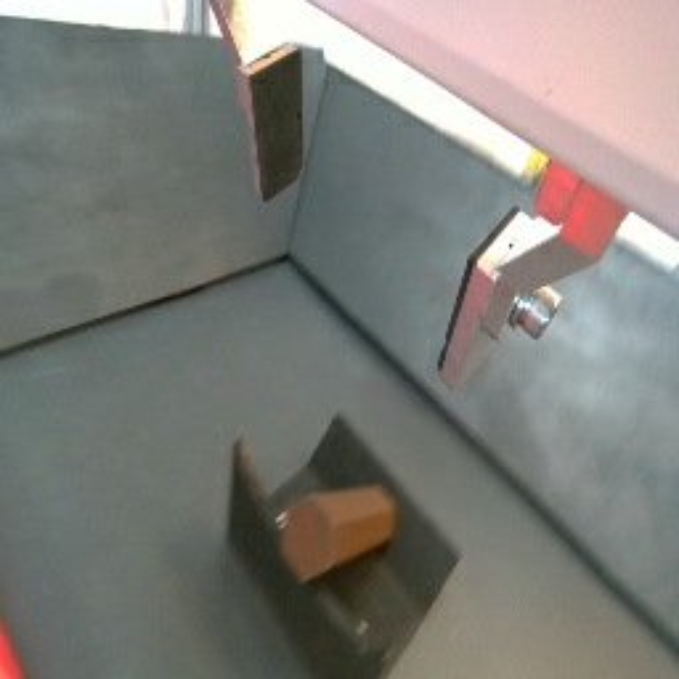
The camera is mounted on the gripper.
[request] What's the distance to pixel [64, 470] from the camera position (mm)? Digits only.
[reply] 291
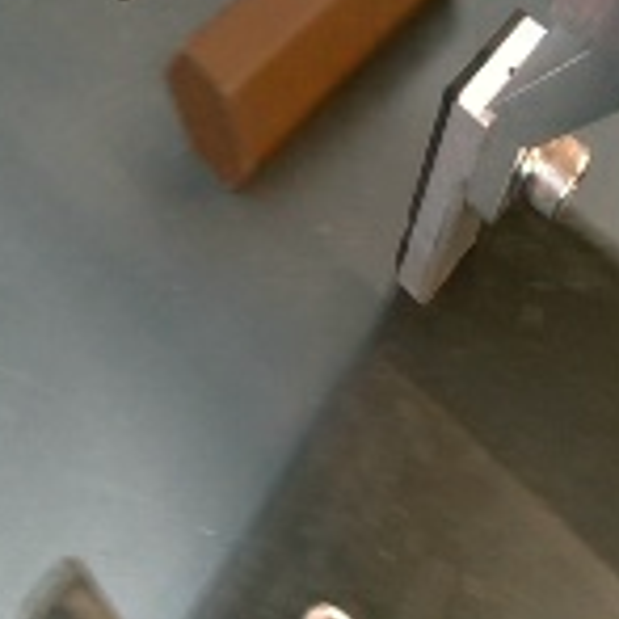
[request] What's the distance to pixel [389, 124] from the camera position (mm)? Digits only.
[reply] 188
